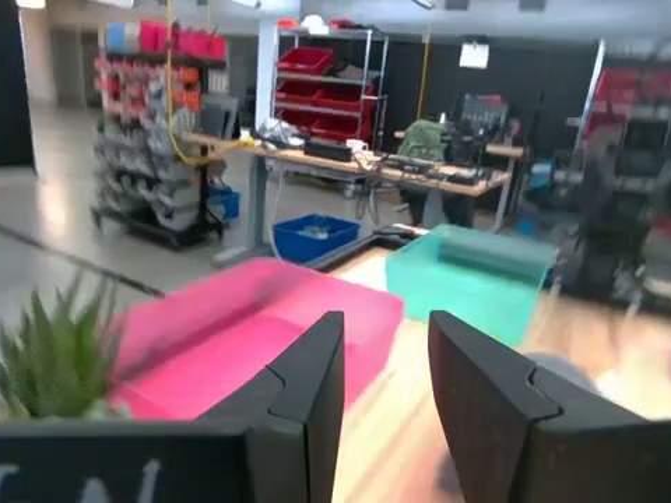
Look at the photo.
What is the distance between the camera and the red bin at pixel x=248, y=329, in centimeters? 50.7 centimeters.
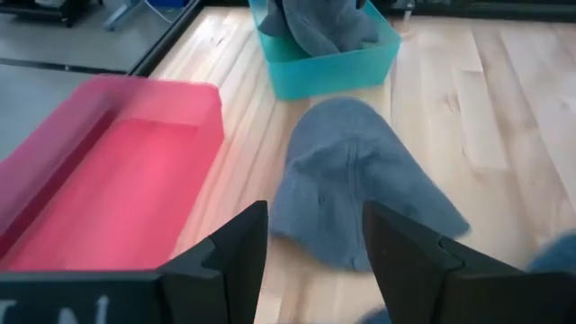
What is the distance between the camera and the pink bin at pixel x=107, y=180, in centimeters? 35.6 centimeters.
